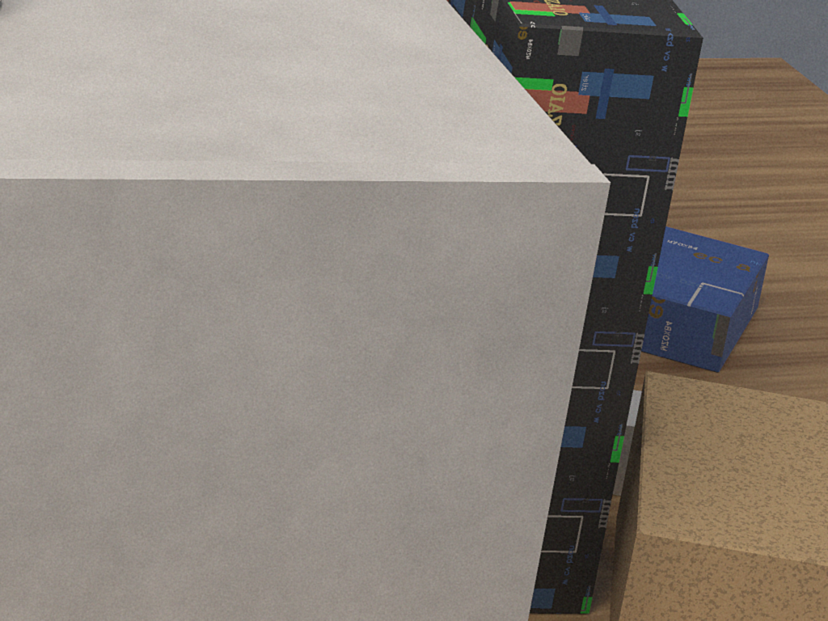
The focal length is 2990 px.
What depth would a depth sensor at the camera report for the spot at pixel (696, 572), in inches? Leave out the unit.
37.9
Report the depth value at the spot at pixel (616, 491). Answer in inches. Leave out the unit.
43.6
Any idea how far the spot at pixel (12, 141) is from the spot at pixel (616, 491), in inches? Leave out the unit.
14.7
What distance is the spot at pixel (701, 564) from the camera at, in inches? Leave out the unit.
37.8
